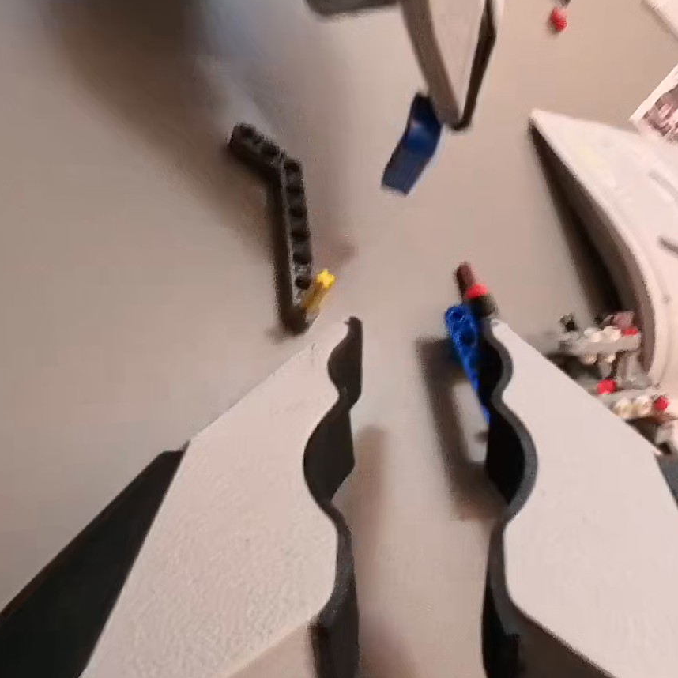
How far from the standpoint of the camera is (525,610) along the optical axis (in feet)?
0.22

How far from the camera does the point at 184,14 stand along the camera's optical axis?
0.728 feet

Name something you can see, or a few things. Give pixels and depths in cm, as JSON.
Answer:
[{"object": "yellow pin", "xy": [318, 284], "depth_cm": 16.6}, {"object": "partly built assembly", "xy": [606, 363], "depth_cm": 19.7}, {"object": "dark bent beam", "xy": [290, 231], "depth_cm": 19.0}]

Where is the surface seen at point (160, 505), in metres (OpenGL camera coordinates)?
(-0.023, -0.023, -0.086)

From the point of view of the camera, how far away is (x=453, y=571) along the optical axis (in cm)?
16.5

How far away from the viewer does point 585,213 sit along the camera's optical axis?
0.789 ft

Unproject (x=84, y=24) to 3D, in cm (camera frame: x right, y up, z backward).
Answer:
(-7.2, 9.0, -20.6)

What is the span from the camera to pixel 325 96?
0.754 feet

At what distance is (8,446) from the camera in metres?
0.14

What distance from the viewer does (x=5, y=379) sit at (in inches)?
5.98

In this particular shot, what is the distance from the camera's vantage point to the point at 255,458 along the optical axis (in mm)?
93
